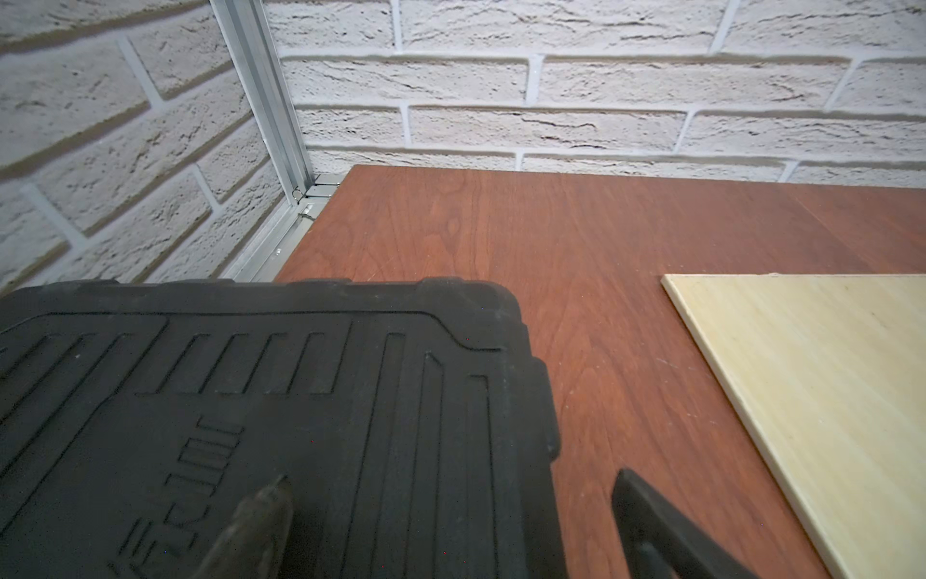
With respect to the fingers, the black tool case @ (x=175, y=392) is located on the left.
For the fingertips to be even with the large plywood board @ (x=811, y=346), the arm must advance 12.3 centimeters.
I need to move sideways to line up with the large plywood board, and the move is 24.6 centimeters to the right.
Looking down the gripper's axis, the fingertips are behind the black tool case by 3.6 centimeters.
